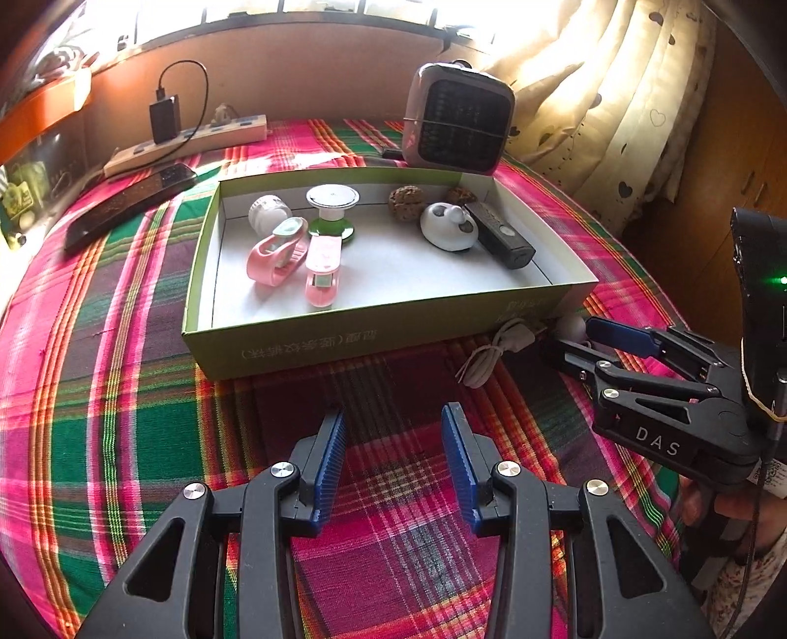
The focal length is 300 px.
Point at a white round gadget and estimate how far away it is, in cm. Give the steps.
Location: (449, 229)
Edge pixels: (419, 221), (478, 233)
Apparent span = sqrt((478 - 419)^2 + (233 - 221)^2) = 60 px
Physical span: about 4.4 cm
Depth = focal length * physical span / apparent span = 300 * 4.4 / 60 = 22.0 cm
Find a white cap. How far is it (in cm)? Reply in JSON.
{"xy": [268, 212], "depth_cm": 17.0}
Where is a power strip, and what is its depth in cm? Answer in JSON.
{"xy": [192, 143], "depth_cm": 27.5}
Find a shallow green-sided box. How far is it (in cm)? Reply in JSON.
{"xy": [345, 339], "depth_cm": 12.9}
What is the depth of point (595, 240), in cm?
30.6
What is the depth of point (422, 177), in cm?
23.0
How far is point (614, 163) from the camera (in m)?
0.564
